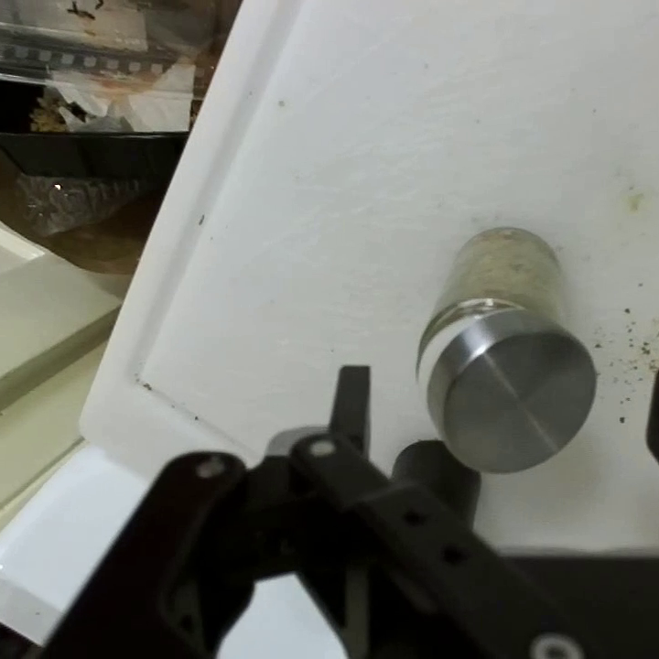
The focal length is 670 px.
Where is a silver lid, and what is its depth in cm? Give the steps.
Pixel: (512, 378)
Edges: (451, 450), (569, 332)
Size in the image = sqrt((569 - 451)^2 + (450 - 332)^2) = 167 px
Actual size ≈ 4.3 cm
Depth = focal length * actual size / size in the image = 670 * 4.3 / 167 = 17.3 cm
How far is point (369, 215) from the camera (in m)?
0.27
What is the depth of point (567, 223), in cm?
24.9
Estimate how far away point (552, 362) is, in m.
0.17
